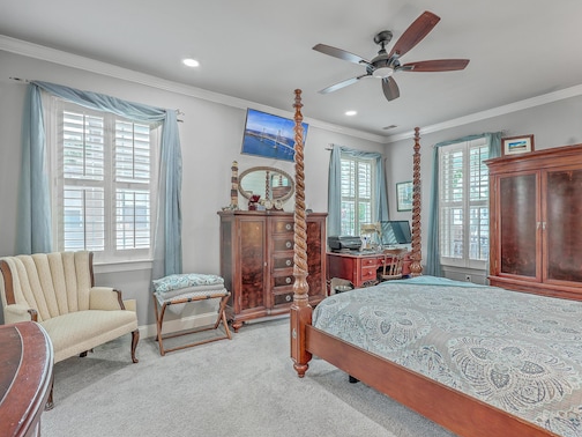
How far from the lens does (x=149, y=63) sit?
10.4 ft

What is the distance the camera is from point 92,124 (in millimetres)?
3200

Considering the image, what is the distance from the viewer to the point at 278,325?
3840mm

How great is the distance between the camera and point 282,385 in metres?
2.40

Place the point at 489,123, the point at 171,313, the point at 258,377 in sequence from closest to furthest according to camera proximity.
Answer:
the point at 258,377
the point at 171,313
the point at 489,123

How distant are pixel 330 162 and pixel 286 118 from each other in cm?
105

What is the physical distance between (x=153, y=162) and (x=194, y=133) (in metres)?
0.61

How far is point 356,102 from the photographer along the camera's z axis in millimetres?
4108

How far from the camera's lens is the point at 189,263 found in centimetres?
372

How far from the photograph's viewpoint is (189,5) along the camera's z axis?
2328 millimetres

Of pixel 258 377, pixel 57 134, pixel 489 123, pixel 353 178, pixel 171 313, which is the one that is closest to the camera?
pixel 258 377

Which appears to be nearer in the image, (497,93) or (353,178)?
(497,93)

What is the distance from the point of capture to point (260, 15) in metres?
2.43

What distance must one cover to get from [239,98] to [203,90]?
466 millimetres

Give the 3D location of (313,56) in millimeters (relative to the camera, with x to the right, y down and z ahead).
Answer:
(216, -1548, 3001)

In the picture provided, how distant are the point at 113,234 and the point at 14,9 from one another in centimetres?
196

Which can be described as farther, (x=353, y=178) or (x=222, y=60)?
(x=353, y=178)

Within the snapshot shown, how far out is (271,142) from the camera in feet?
14.4

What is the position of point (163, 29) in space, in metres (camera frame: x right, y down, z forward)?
(-1.05, -1.55, 2.61)

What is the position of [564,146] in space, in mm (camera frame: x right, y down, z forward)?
(3002, -792, 3393)

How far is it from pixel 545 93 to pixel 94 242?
17.9 feet

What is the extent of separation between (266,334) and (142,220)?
6.17 ft
